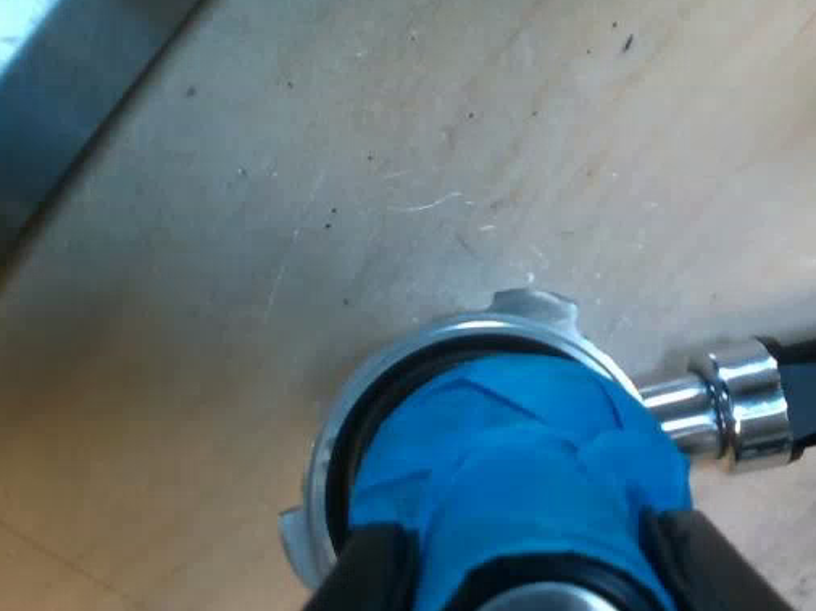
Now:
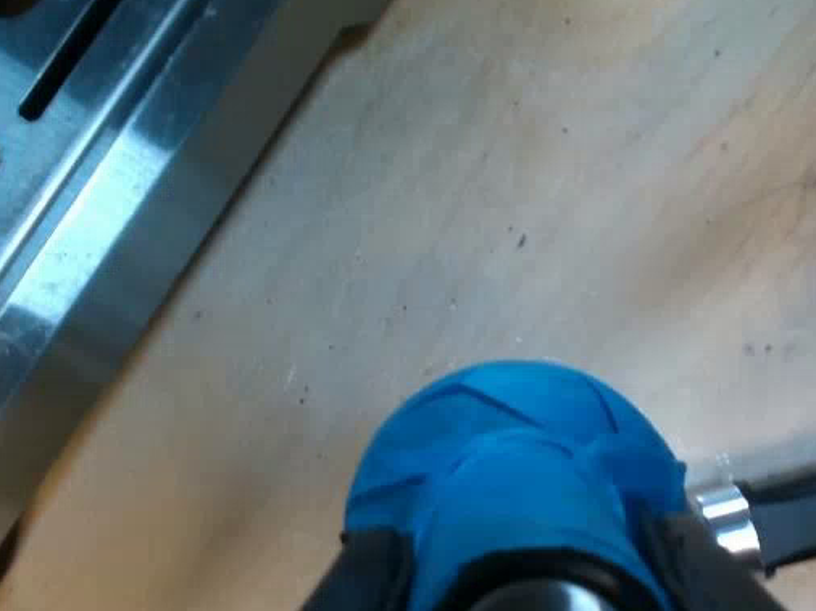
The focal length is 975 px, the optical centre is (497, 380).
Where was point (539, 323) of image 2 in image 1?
[641, 155]
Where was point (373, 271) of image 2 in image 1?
[432, 60]
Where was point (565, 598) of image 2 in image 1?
moved
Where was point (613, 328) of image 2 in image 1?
[732, 171]
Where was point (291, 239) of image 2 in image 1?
[324, 1]
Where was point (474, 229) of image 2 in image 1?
[569, 20]
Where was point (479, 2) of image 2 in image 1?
out of view
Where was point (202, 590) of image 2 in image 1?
[180, 465]
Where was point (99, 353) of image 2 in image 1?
[65, 113]
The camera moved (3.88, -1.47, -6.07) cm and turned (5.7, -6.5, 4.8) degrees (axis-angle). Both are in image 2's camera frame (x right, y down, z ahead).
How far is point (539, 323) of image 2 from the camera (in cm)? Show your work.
In image 1: (641, 155)
Lens distortion: small
With the camera's turn undone = (641, 155) rotated by (-5.7, 6.5, -4.8) degrees = (737, 235)
Parallax in x = 737 - 539 = 198 px
Pixels from centre = 737 - 497 = 240 px
Depth = (focal length · move right - pixels from centre · move ahead) / parallax = (975 · 3.88 - 240 · (-6.07)) / 198 = (3783 - (-1456.8)) / 198 = 5239.8 / 198 = 26.5 cm
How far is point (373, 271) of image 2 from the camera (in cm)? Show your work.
In image 1: (432, 60)
Lens distortion: small
With the camera's turn undone = (432, 60) rotated by (-5.7, 6.5, -4.8) degrees = (521, 167)
Parallax in x = 521 - 373 = 148 px
Pixels from centre = 521 - 497 = 24 px
Depth = (focal length · move right - pixels from centre · move ahead) / parallax = (975 · 3.88 - 24 · (-6.07)) / 148 = (3783 - (-145.68)) / 148 = 3928.68 / 148 = 26.5 cm
